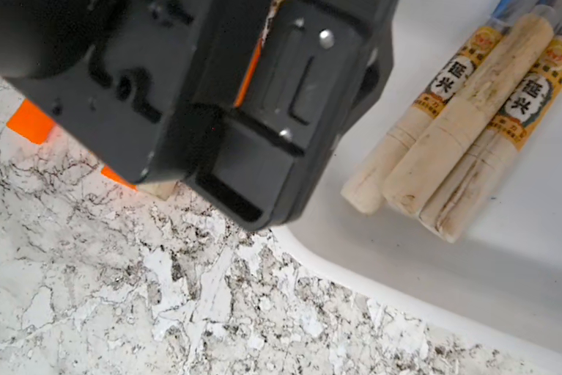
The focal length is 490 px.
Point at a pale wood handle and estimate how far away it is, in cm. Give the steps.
Position in the image: (429, 160)
Opposite edges: (393, 207), (542, 16)
Apparent size = sqrt((542 - 393)^2 + (207 - 16)^2) = 242 px
Real size ≈ 13.2 cm
Distance from the camera = focal length * real size / apparent size = 490 * 13.2 / 242 = 26.7 cm
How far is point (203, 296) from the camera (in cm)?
32.1
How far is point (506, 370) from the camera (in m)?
0.268
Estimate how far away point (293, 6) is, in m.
0.103
